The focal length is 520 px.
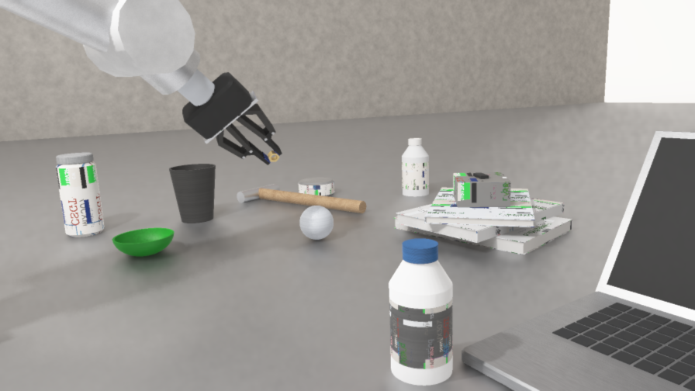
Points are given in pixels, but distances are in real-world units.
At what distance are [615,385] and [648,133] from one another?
2263 millimetres

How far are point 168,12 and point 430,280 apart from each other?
0.45 m

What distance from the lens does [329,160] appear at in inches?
71.88

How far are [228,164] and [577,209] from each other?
1.21 meters

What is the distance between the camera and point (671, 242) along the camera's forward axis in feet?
1.80

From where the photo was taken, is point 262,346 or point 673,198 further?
point 673,198

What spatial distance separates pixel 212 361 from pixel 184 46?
0.38 m

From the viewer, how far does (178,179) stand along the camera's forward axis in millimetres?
992

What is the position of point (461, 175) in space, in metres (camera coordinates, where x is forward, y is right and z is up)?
(0.902, 0.196, 0.034)

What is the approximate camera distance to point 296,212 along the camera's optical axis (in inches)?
42.13

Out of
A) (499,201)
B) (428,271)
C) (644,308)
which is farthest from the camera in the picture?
(499,201)

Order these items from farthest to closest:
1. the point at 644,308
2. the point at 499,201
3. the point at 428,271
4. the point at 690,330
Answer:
the point at 499,201 > the point at 644,308 > the point at 690,330 > the point at 428,271

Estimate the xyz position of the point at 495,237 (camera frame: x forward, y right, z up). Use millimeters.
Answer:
(785, 222, -64)

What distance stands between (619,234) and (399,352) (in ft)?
1.05

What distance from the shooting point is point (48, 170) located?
1873 millimetres

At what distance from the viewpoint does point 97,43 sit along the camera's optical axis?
606 millimetres

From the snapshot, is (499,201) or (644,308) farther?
(499,201)

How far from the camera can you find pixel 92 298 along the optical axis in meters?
0.66

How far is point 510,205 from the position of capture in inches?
33.04

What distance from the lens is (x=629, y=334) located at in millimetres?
482

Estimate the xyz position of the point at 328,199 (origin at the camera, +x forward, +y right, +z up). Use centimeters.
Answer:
(108.0, -3.9, -0.9)

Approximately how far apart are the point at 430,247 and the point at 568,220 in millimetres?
519

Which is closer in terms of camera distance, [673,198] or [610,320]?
[610,320]
